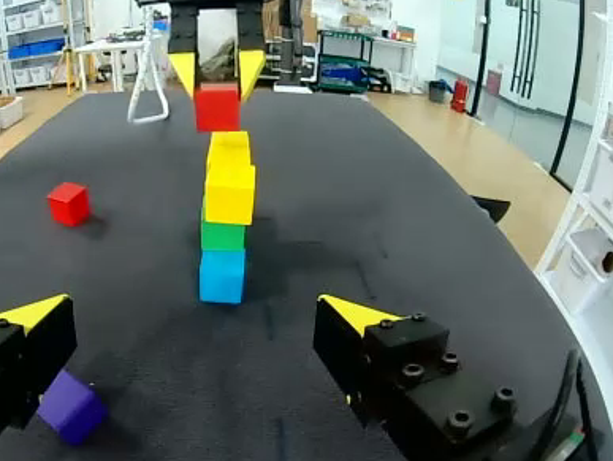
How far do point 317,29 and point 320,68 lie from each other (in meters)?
0.53

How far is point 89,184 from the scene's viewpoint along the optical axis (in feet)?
1.06

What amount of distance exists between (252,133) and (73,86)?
4185 millimetres

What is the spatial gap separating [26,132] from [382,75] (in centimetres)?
431.5

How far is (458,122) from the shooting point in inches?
142.53

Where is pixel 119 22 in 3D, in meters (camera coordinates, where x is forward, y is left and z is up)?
(3.202, 2.268, 2.691)

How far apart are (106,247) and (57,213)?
0.07 m

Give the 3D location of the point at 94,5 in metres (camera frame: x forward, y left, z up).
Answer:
(2.954, 2.579, 2.936)

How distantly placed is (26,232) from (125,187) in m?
0.13

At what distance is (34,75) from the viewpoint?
302.0cm

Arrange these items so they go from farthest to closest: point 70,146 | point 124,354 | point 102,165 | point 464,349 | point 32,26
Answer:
point 32,26 > point 70,146 > point 102,165 > point 464,349 > point 124,354

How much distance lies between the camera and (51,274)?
0.695 feet

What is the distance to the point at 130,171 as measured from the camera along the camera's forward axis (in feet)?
1.18

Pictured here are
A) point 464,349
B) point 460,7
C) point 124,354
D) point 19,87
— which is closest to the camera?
point 124,354

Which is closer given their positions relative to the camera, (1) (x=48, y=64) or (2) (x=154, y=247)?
(2) (x=154, y=247)

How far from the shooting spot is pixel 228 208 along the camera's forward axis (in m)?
0.20

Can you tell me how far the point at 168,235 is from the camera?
282 millimetres

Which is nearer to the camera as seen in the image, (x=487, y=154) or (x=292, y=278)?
(x=292, y=278)

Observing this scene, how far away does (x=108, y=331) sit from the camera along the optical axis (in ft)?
0.62

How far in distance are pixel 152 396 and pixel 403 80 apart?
4981 millimetres

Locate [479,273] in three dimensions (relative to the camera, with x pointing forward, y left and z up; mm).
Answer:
(304, -177, -47)

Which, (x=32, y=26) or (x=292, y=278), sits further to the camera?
(x=32, y=26)

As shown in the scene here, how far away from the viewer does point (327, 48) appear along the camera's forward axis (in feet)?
12.70
